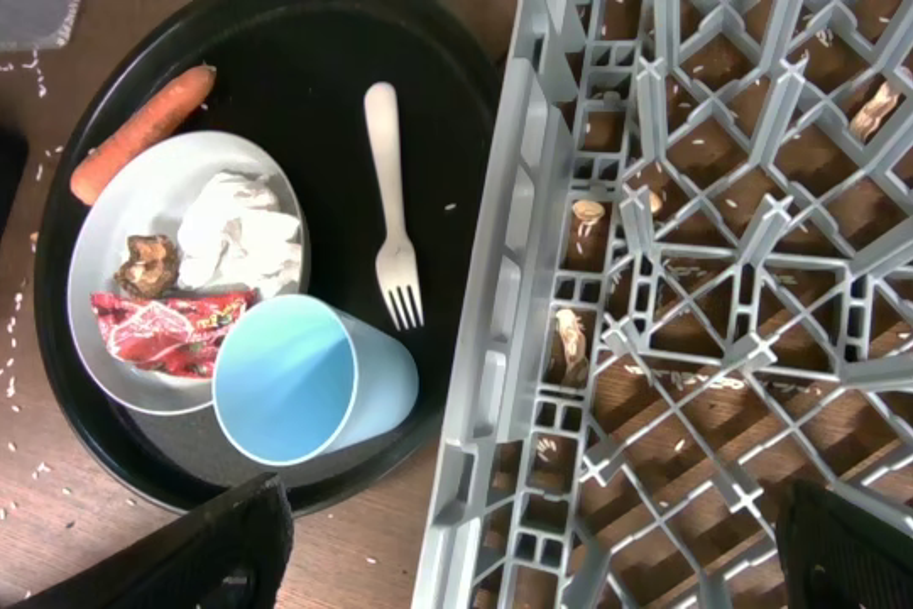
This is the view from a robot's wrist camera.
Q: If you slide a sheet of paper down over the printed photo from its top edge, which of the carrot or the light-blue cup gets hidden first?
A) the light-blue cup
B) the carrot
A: B
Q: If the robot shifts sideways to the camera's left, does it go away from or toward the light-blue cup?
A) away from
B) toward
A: B
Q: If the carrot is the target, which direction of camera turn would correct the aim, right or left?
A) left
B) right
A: A
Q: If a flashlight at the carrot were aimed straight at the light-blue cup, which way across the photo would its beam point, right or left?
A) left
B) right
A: B
